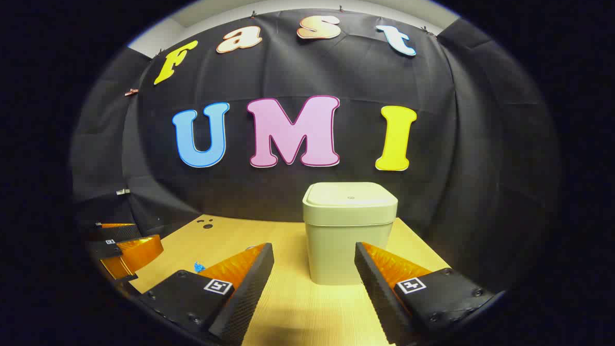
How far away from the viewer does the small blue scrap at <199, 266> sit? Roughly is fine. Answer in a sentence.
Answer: Measured from the camera, the small blue scrap at <199, 266> is 0.39 m away.
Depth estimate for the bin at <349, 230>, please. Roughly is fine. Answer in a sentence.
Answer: The bin at <349, 230> lies at roughly 0.28 m from the camera.
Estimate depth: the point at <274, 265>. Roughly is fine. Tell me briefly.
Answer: The point at <274, 265> sits 0.45 m from the camera.
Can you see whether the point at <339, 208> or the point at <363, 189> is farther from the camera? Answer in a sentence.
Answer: Of the pair the point at <339, 208> and the point at <363, 189>, the one farther out is the point at <363, 189>.
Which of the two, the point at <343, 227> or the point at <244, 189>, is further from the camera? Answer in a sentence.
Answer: For the point at <343, 227> versus the point at <244, 189>, the deeper object is the point at <244, 189>.
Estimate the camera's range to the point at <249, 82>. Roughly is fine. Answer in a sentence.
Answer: Looking through the camera, the point at <249, 82> is about 0.53 m away.
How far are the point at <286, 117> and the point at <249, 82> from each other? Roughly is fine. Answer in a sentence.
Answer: The vector from the point at <286, 117> to the point at <249, 82> has a length of 0.23 m.
